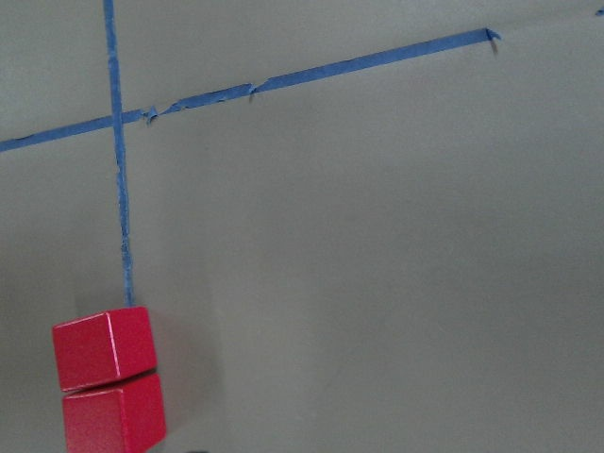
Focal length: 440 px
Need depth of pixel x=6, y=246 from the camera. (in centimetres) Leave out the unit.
40.0
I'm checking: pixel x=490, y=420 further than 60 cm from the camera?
No
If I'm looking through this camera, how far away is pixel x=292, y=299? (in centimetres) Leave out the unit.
33.4
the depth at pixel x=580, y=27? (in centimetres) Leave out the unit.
30.5
